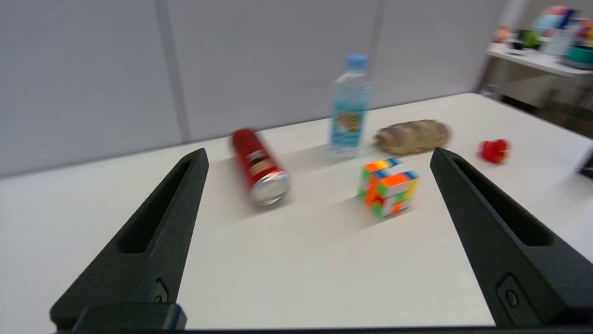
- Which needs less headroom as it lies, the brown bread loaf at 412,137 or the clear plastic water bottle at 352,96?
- It's the brown bread loaf.
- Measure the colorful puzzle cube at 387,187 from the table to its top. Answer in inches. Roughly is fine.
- Its top is 2 in up.
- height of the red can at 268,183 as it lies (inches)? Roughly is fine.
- I'd say 2 in.
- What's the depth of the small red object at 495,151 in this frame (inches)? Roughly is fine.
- I'd say 21 in.
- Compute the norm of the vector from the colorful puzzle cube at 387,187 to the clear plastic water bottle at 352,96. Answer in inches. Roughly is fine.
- Approximately 7 in.
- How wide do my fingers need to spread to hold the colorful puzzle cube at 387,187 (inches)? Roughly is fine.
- Somewhere near 3 in.
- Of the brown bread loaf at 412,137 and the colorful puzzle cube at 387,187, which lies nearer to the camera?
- The colorful puzzle cube, by the look of it.
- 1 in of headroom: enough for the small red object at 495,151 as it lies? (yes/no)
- no
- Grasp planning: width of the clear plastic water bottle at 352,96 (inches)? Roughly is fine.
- 2 in
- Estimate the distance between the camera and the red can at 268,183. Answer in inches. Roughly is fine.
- Approximately 16 in.
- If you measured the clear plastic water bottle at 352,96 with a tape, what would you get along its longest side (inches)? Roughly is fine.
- around 7 in
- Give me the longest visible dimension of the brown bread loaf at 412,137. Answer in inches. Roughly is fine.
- 6 in, roughly.
